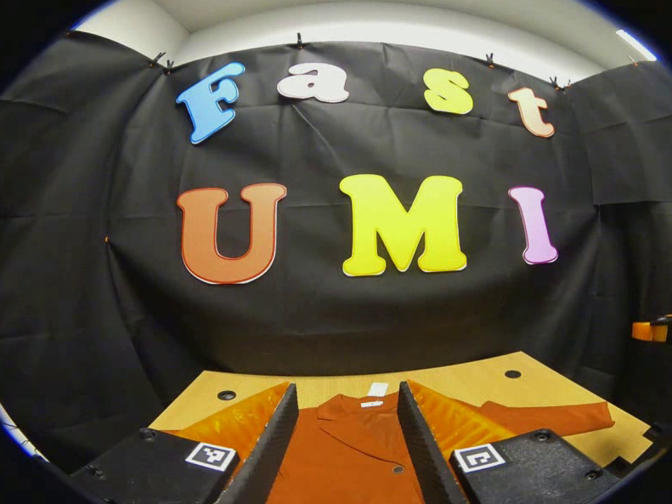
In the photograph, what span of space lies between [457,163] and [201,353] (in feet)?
3.364

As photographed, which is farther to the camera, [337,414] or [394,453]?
[337,414]

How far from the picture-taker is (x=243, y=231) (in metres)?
0.702

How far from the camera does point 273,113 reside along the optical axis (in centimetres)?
71.8

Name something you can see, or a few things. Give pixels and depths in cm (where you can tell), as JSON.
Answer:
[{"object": "rust-orange garment", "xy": [345, 478]}, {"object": "wooden table", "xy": [468, 381], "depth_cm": 60.8}]

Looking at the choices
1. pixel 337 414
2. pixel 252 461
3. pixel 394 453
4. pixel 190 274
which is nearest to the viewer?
pixel 252 461

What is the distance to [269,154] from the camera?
0.715 metres

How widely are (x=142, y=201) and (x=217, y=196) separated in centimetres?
27.4

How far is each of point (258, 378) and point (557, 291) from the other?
1062 mm

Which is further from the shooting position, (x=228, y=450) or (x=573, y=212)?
(x=573, y=212)

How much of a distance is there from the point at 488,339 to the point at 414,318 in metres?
0.293

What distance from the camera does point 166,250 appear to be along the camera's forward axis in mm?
685

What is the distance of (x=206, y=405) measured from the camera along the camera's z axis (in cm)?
52.5

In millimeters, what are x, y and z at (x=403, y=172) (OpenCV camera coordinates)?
(184, -255, 718)

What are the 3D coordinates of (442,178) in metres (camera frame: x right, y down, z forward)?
(0.300, -0.244, 0.715)

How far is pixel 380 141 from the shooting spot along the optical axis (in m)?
0.722

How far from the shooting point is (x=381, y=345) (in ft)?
2.318

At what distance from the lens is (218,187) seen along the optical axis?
70.6 centimetres
